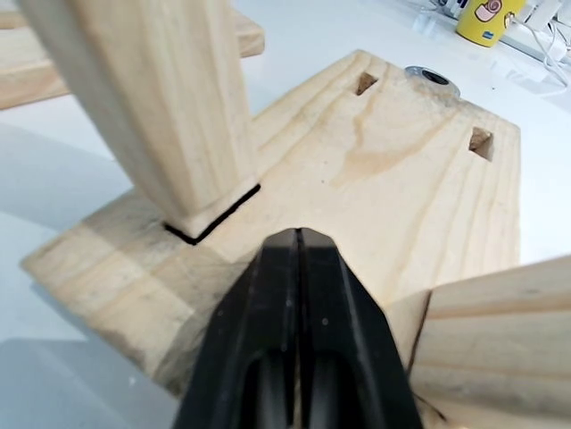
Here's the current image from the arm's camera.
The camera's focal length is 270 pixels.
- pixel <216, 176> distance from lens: 9 cm
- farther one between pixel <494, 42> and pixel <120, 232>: Pixel <494, 42>
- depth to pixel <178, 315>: 8 cm
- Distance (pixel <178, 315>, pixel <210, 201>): 4 cm
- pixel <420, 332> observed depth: 9 cm
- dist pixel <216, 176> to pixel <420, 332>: 8 cm
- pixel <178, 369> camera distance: 7 cm
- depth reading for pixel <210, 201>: 9 cm
